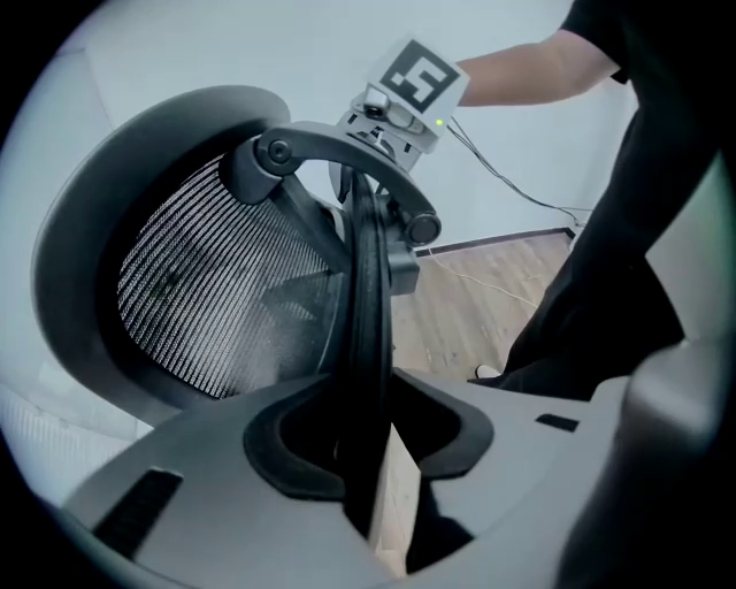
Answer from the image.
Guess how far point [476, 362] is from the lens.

about 95.9cm

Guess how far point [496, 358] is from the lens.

about 93.7cm

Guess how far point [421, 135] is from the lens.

about 14.7cm

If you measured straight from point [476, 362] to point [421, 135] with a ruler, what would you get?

about 120.4cm

